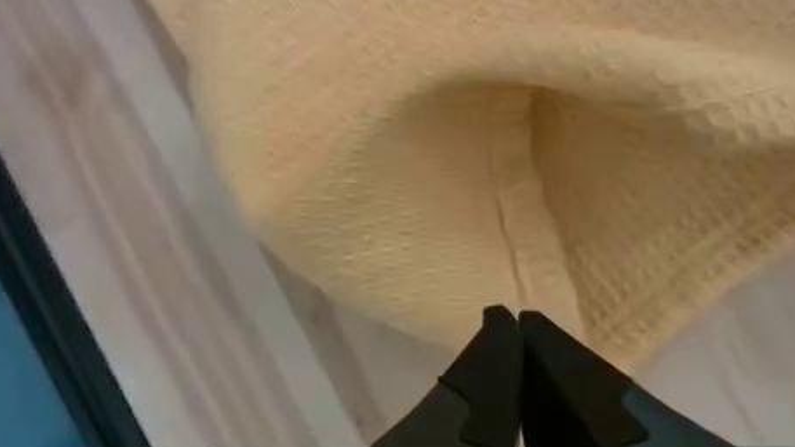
Query: what's the side-to-side gap from the fingers to the yellow towel at [545, 120]
Give it in centimeters. Leave out the unit. Positive means right.
Result: +0.5
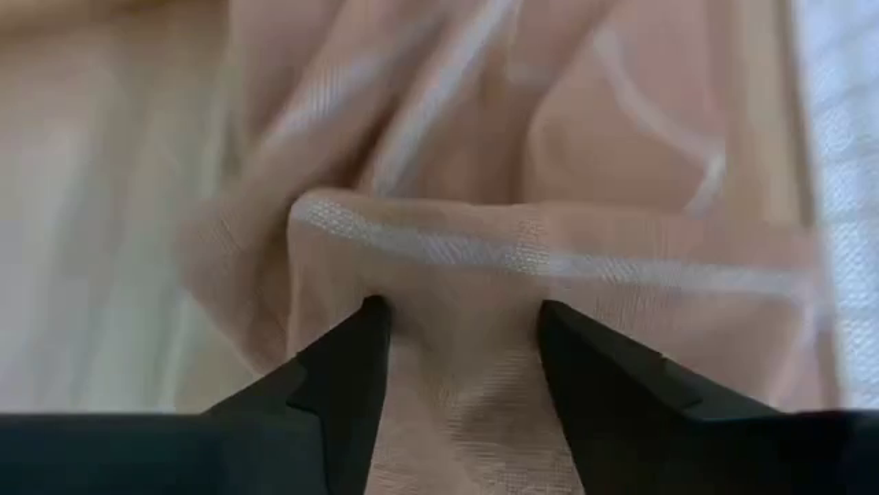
Query: what's the side-to-side gap from the fingers to the cloth at [496, 164]
Give it in centimeters. Leave out the unit. Count right as positive.
Result: +0.9
